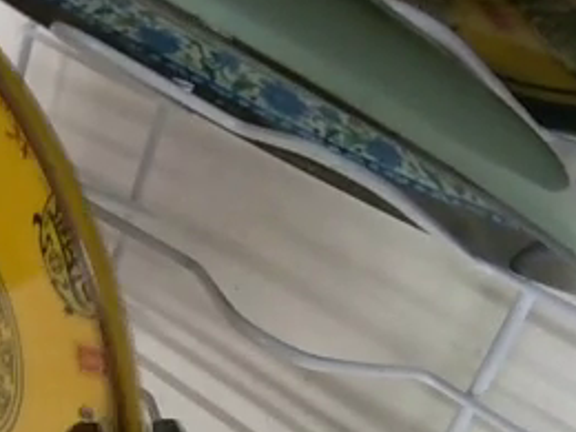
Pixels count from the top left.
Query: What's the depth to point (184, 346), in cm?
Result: Roughly 27.7 cm.
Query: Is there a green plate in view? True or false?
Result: True
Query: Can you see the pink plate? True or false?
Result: False
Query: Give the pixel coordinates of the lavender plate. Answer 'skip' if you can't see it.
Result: skip
